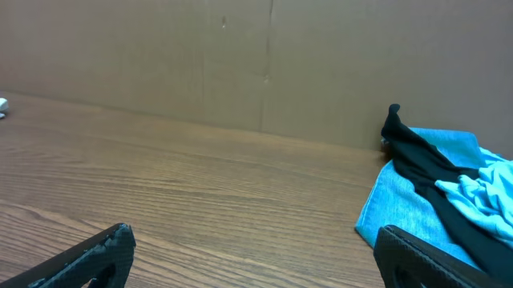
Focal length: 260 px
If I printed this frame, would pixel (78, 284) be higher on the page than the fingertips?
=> No.
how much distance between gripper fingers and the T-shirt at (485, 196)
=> 17.6in.
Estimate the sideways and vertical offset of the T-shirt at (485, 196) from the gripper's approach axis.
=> Right: 13.3in, then down: 6.2in.
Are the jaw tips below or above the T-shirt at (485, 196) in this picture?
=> Below.
